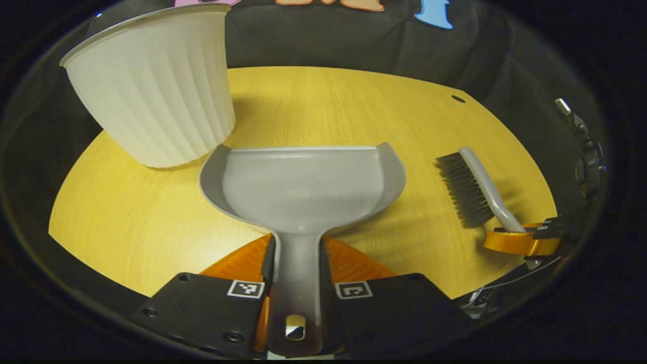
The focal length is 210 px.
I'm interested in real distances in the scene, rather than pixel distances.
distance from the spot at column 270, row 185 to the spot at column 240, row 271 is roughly 11 cm
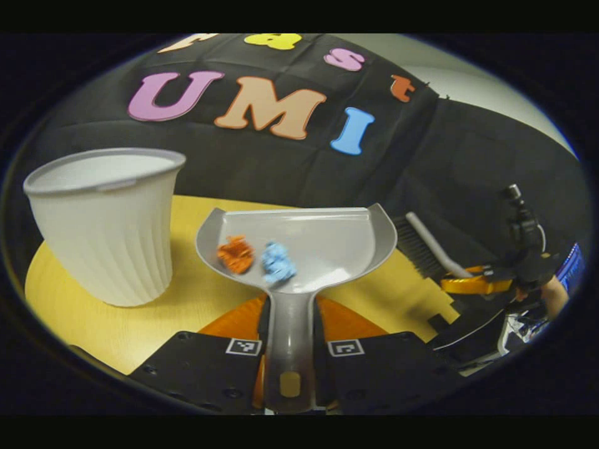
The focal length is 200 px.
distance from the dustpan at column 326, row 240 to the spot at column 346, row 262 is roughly 3 cm
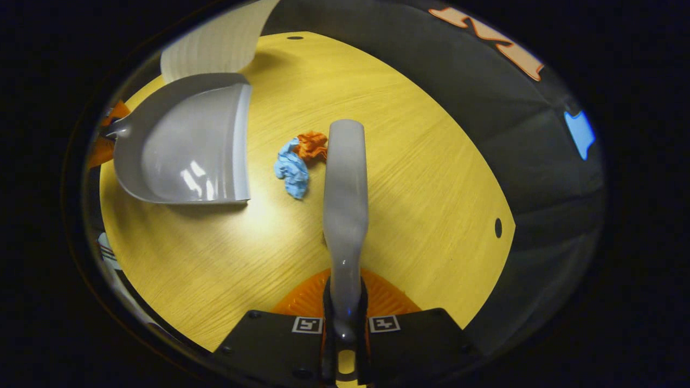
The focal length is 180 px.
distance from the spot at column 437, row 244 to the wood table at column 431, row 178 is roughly 9 cm
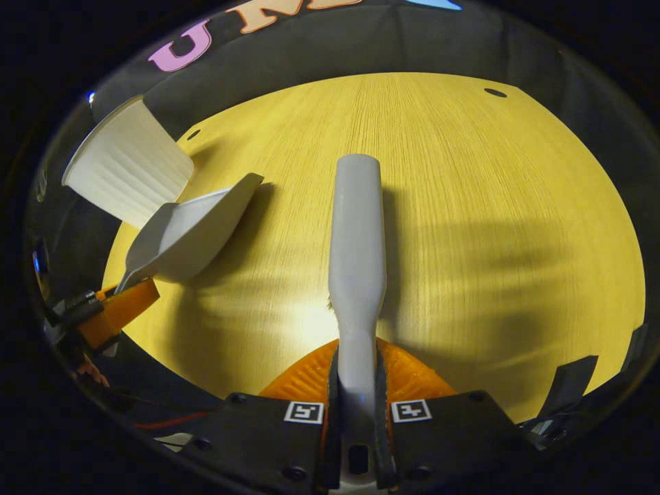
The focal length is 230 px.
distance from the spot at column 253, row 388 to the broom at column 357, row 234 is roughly 18 cm
